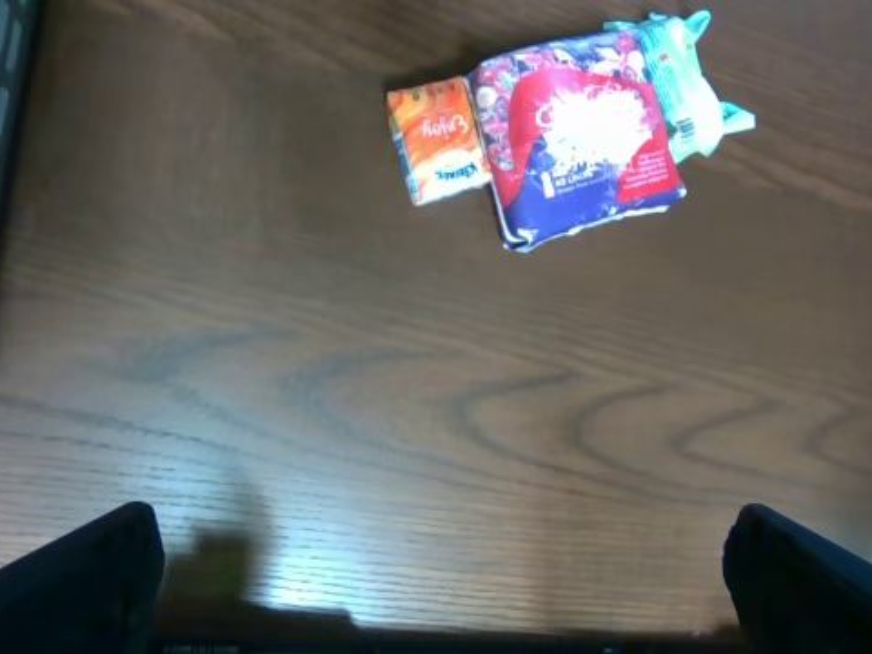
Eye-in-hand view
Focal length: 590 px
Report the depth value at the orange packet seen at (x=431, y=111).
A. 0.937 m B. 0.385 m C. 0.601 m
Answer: B. 0.385 m
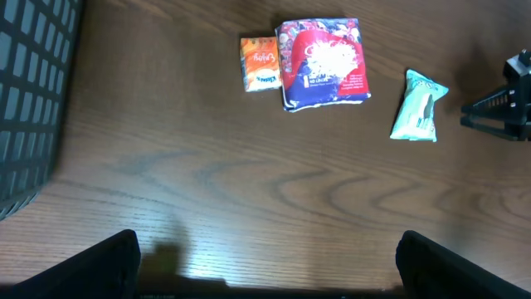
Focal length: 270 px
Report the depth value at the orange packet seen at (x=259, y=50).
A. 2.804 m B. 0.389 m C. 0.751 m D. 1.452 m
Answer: B. 0.389 m
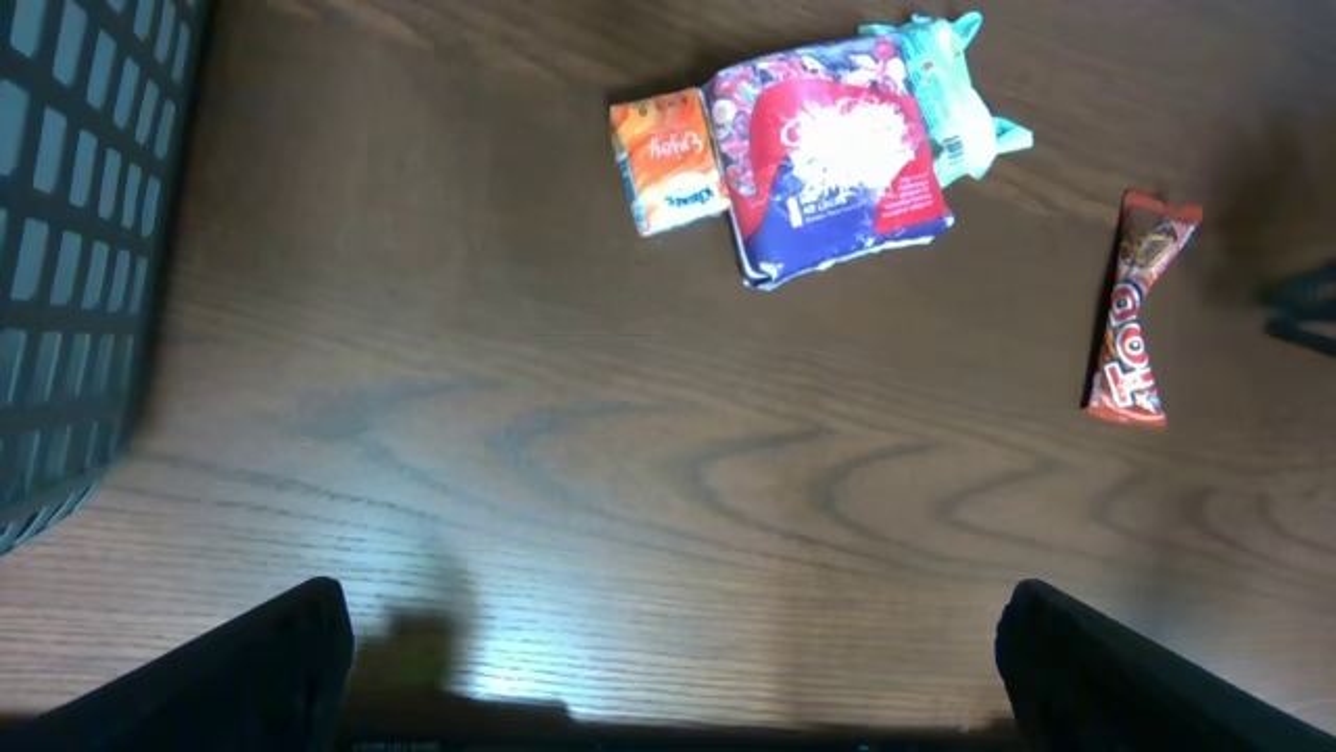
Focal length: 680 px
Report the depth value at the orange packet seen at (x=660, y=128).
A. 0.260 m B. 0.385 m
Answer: B. 0.385 m
